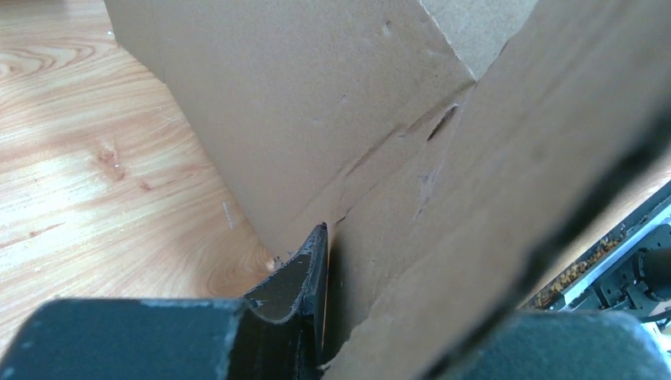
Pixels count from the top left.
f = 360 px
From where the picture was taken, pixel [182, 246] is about 285 mm away.
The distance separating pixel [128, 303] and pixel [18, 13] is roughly 373 mm.
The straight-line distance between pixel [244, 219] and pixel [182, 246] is 52 mm.
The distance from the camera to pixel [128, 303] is 34 mm.
